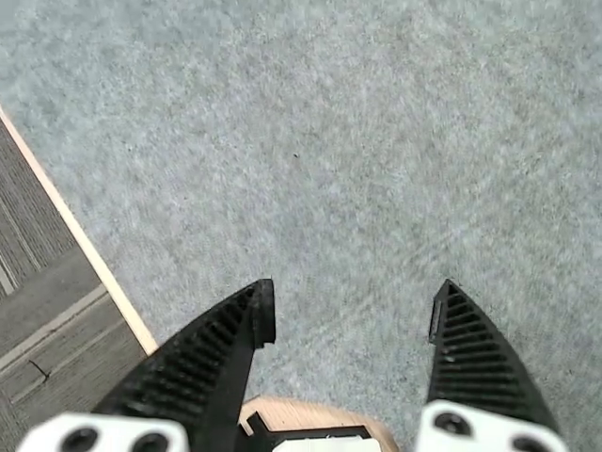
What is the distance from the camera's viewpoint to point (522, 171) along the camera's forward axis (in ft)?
0.885

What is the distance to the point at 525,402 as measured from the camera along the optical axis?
0.082 m

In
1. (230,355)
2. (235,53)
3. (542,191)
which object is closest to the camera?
(230,355)

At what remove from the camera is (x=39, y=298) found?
117.6cm

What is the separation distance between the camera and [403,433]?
26.6 cm

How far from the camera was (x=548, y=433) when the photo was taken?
0.241 ft

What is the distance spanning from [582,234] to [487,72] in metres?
0.117

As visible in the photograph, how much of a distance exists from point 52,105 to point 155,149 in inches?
3.71

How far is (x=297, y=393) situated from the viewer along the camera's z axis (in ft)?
0.914

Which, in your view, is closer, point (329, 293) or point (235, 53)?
point (329, 293)

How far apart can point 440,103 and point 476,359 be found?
0.226 m

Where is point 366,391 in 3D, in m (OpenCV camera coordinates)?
(0.048, 0.106, 0.271)

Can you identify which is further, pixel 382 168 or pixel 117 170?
pixel 117 170

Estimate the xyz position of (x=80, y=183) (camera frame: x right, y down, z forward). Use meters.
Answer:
(-0.157, -0.030, 0.323)

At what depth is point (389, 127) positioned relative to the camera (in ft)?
0.949

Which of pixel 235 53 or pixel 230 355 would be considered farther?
pixel 235 53

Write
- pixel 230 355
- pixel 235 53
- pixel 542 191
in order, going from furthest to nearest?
pixel 235 53, pixel 542 191, pixel 230 355

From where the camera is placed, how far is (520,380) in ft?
0.288

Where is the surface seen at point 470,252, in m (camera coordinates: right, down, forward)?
(0.113, 0.019, 0.269)

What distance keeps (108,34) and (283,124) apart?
15.7cm

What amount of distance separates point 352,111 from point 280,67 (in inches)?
2.42

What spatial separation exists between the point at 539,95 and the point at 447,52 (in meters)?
0.064

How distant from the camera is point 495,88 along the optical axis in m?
0.279
